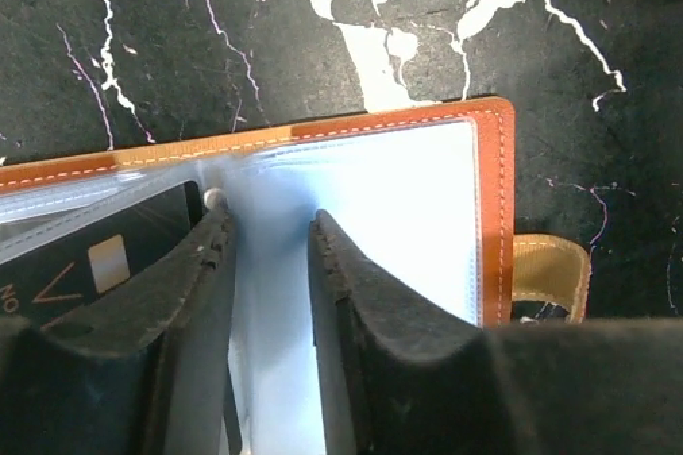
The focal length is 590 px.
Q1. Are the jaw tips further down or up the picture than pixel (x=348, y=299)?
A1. Up.

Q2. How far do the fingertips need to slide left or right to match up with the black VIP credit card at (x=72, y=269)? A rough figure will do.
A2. Left by 5 cm.

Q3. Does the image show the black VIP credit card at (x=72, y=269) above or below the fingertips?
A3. Below.

